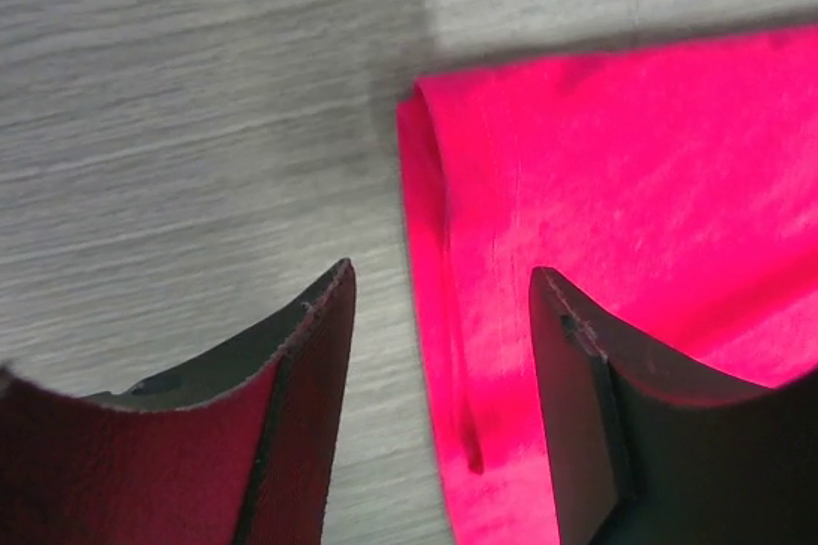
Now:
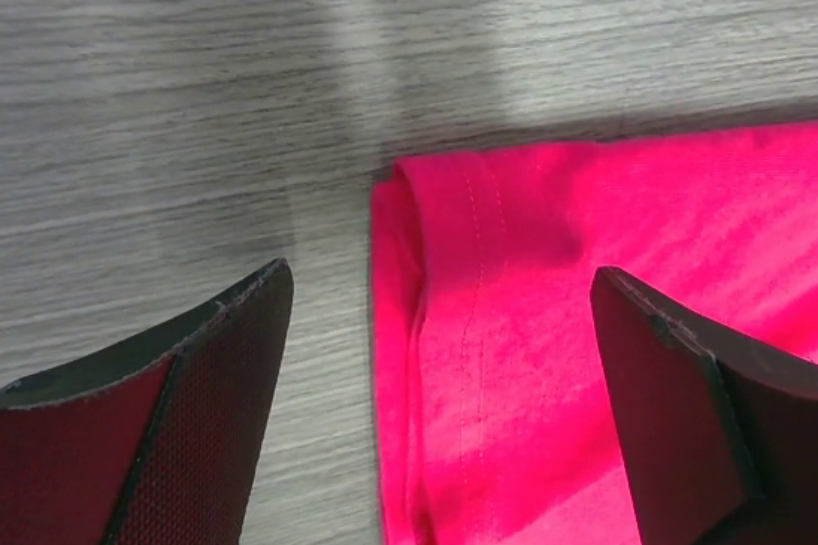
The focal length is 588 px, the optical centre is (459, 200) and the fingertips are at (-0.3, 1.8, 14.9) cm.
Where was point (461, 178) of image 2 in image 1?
[477, 98]
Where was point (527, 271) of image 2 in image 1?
[548, 184]
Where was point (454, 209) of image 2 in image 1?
[471, 130]
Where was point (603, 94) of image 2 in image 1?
[613, 8]
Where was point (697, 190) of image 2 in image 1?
[714, 94]
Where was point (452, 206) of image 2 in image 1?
[469, 127]
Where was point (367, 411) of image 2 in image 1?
[411, 329]
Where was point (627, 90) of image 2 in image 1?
[637, 2]
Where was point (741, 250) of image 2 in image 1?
[769, 158]
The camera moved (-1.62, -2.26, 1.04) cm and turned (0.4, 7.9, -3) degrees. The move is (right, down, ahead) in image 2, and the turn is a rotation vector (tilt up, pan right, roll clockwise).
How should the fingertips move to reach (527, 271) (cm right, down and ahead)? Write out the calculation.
In image 1: (548, 184)
Lens distortion: small
Corrected for the turn = (548, 184) rotated by (-0.4, -7.9, 3) degrees = (467, 191)
Parallax in y = 191 - 271 = -80 px
Pixels from centre = 191 - 200 = -9 px
Depth = (focal length × move down - pixels from centre × move ahead) / parallax = (588 × (-2.26) - (-9) × 1.04) / (-80) = (-1328.88 - (-9.36)) / (-80) = -1319.52 / (-80) = 16.5 cm
Right of the camera = (x - centre x) × depth / focal length = (527 - 459) × 16.5 / 588 = 1.9 cm
Down from the camera = (y - centre y) × depth / focal length = (271 - 200) × 16.5 / 588 = 2.0 cm
Offset = (right, down, depth) - fingertips = (1.9, 2.0, 16.5) - (-0.3, 1.8, 14.9) = (2.2, 0.2, 1.6) cm
Is that point where the fingertips would close? maybe
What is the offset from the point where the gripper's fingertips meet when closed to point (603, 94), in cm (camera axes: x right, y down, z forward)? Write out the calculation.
In image 1: (613, 8)
Lens distortion: small
Corrected for the turn = (613, 8) rotated by (-0.4, -7.9, 3) degrees = (538, 24)
Parallax in y = 24 - 94 = -70 px
Pixels from centre = 24 - 200 = -176 px
Depth = (focal length × move down - pixels from centre × move ahead) / parallax = (588 × (-2.26) - (-176) × 1.04) / (-70) = (-1328.88 - (-183.04)) / (-70) = -1145.84 / (-70) = 16.4 cm
Right of the camera = (x - centre x) × depth / focal length = (603 - 459) × 16.4 / 588 = 4.0 cm
Down from the camera = (y - centre y) × depth / focal length = (94 - 200) × 16.4 / 588 = -3.0 cm
Offset = (right, down, depth) - fingertips = (4.0, -3.0, 16.4) - (-0.3, 1.8, 14.9) = (4.3, -4.8, 1.5) cm
Is that point where the fingertips would close? no
